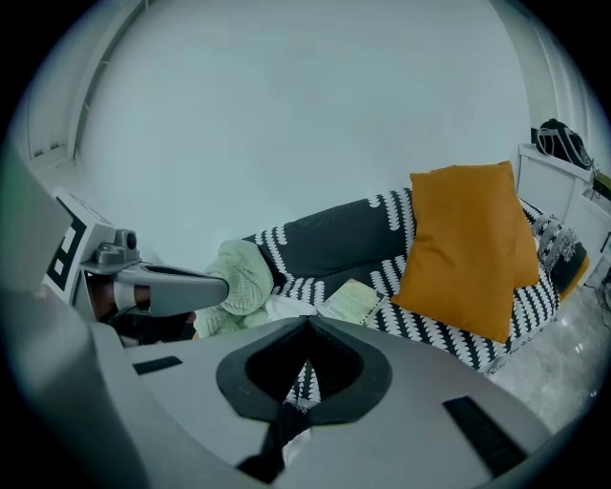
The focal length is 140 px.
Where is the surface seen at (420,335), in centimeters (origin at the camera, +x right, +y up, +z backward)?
(35.7, -29.1, -34.0)

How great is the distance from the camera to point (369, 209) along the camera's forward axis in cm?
59.9

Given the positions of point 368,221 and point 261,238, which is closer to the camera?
point 368,221

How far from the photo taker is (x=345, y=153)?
54.6 cm

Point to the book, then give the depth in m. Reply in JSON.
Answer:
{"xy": [350, 300], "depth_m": 0.505}

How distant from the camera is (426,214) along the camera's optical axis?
15.18 inches

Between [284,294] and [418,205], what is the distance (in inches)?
28.01

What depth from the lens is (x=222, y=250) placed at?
2.320ft

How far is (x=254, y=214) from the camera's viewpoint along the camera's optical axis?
28.68 inches

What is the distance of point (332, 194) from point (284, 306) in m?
0.56

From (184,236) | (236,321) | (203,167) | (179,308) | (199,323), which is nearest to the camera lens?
(179,308)

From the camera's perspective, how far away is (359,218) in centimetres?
61.8

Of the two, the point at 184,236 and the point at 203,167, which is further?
the point at 184,236

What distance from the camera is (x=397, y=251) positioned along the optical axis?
25.03 inches

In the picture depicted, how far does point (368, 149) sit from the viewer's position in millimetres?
524

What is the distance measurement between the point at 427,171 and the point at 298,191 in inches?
24.69

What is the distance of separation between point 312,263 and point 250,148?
0.63 metres

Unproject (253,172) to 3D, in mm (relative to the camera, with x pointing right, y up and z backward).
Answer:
(-258, 341, -625)
